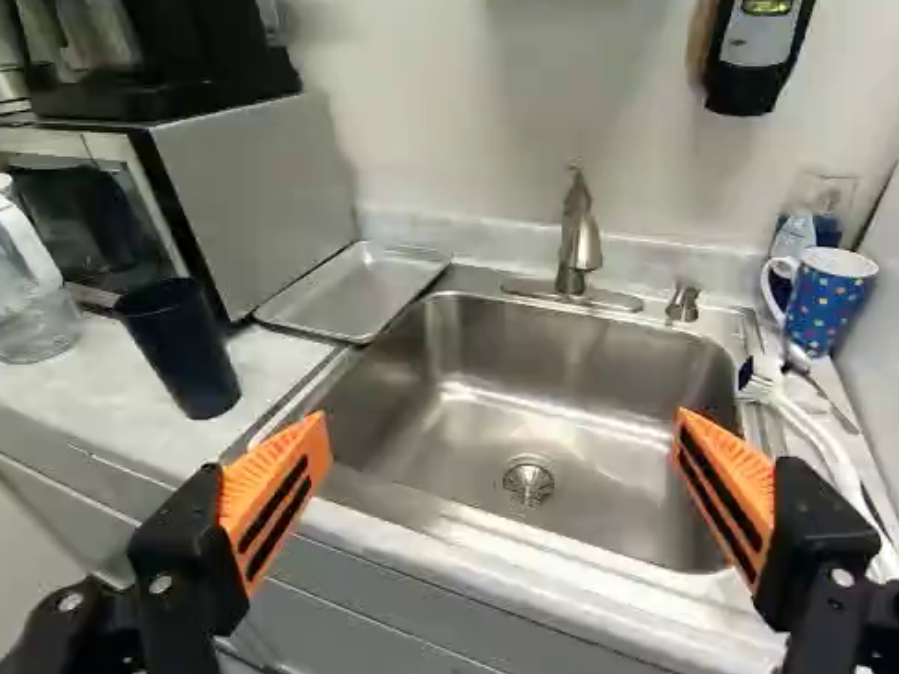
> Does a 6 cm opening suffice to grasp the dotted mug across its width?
no
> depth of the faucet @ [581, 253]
74.1 cm
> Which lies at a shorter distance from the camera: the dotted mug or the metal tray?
the dotted mug
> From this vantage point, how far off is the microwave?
67.0 cm
